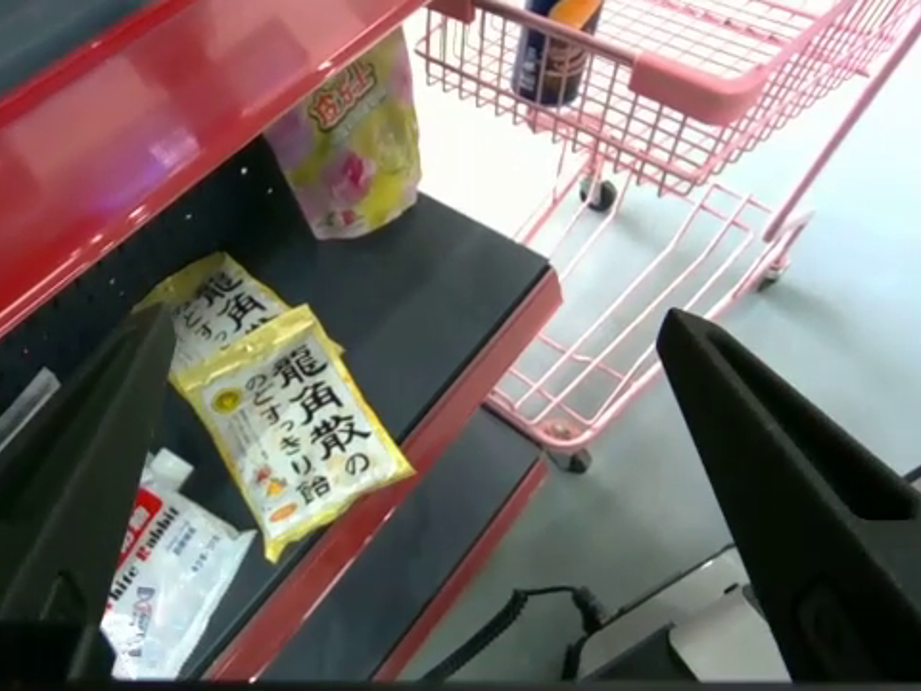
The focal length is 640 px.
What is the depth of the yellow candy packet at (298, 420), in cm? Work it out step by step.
Actual size ≈ 12.1 cm
Edge pixels: (229, 465), (354, 386)
Size in the image = √((354 − 229)² + (465 − 386)²) = 148 px
Distance from the camera = focal length × actual size ÷ size in the image = 640 × 12.1 ÷ 148 = 52.3 cm
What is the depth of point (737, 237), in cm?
122.9
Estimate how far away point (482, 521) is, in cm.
89.7
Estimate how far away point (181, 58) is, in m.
0.158
